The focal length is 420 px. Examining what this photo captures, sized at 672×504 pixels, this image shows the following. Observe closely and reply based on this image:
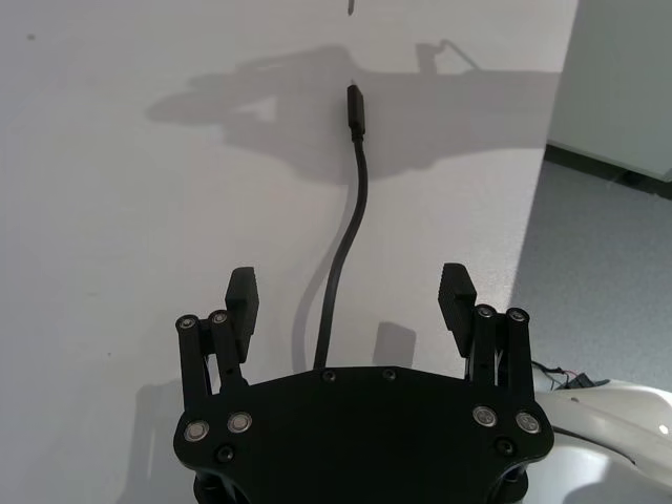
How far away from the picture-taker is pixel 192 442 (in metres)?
0.10

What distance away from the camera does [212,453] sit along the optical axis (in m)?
0.10
